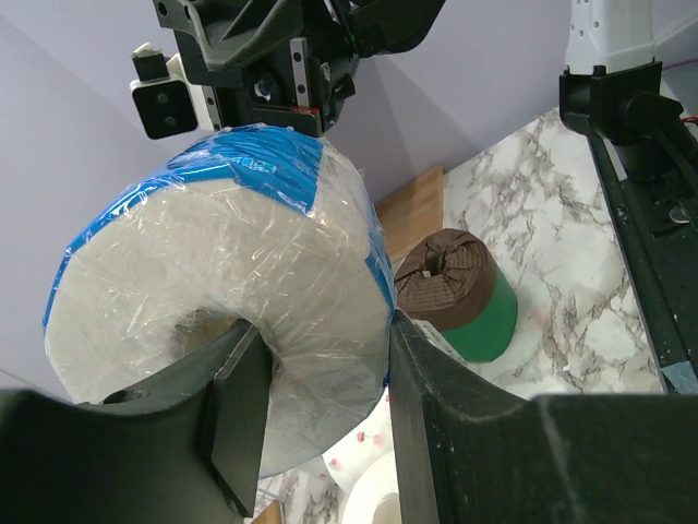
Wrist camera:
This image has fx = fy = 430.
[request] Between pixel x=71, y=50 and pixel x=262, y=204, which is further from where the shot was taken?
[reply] pixel x=71, y=50
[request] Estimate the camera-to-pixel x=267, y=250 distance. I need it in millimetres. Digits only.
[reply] 114
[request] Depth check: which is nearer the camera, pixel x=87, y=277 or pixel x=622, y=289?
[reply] pixel x=87, y=277
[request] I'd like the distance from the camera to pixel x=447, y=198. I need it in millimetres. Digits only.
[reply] 786
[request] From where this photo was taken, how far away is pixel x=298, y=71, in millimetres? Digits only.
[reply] 277
